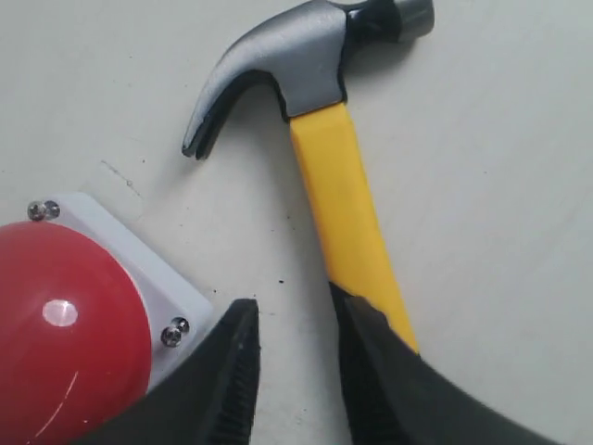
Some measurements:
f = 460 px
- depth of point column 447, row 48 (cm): 18.7
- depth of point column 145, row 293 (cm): 17.5
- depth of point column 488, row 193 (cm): 18.8
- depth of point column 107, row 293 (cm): 15.7
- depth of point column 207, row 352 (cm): 8.8
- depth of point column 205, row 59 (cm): 19.9
